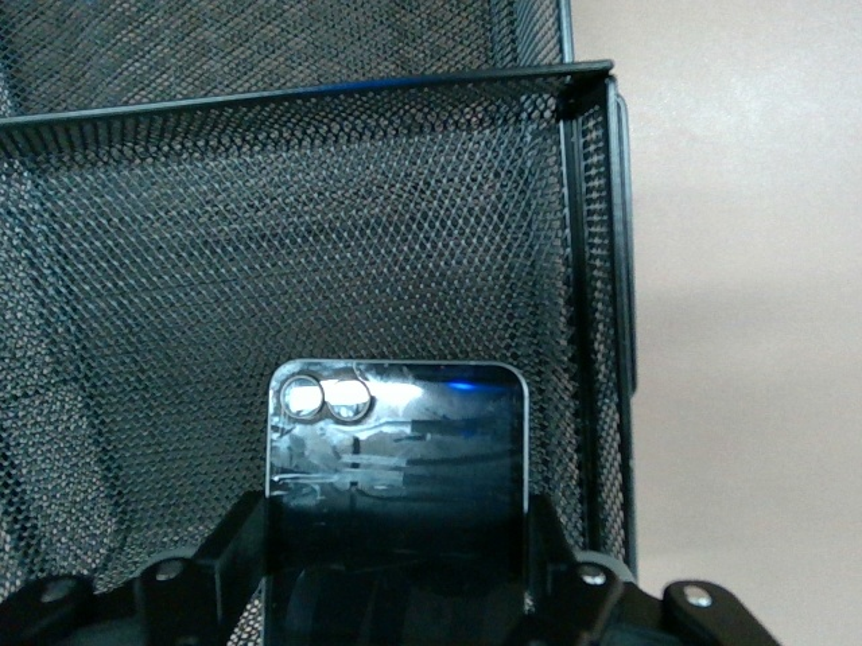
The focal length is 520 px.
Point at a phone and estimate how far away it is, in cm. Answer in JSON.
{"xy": [396, 458], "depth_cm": 14.7}
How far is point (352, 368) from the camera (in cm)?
14.8
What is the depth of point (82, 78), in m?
0.26
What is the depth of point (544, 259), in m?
0.28
